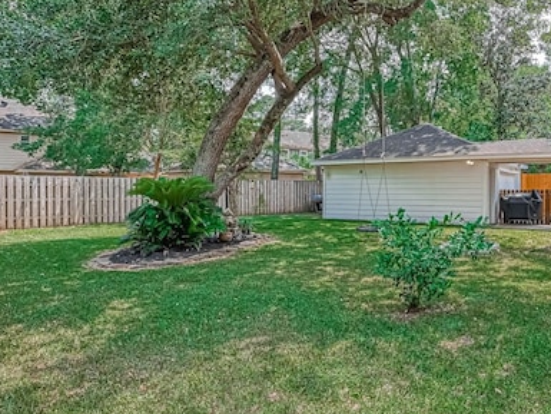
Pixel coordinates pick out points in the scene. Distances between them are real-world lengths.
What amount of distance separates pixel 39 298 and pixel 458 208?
11.7 m

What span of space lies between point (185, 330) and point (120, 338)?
20.9 inches

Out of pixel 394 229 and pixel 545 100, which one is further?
pixel 545 100

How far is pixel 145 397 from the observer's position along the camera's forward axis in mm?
3055

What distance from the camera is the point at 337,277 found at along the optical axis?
251 inches

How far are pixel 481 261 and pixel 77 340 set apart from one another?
19.8 feet

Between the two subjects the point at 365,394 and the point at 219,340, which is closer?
the point at 365,394

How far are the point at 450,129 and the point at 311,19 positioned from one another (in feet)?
50.6

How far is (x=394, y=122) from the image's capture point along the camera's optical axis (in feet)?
71.2

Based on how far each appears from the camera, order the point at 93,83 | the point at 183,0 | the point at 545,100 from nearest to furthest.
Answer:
the point at 183,0
the point at 93,83
the point at 545,100

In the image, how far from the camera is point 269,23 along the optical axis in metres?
9.84

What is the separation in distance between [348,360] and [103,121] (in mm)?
14495

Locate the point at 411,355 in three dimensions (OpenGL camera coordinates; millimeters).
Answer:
(1069, -1161, -3406)

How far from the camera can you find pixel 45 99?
31.9 ft

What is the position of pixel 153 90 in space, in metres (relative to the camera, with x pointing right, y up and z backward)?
(-2.67, 2.63, -10.49)

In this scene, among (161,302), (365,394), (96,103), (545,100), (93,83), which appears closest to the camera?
(365,394)

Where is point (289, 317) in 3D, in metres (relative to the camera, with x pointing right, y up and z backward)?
(0.17, -1.10, -4.56)

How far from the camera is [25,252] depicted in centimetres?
911

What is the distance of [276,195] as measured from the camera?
62.0 ft

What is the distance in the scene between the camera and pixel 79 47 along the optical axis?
8023mm

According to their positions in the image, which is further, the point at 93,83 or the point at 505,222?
the point at 505,222

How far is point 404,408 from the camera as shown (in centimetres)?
264

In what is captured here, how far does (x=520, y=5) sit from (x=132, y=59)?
1144 cm
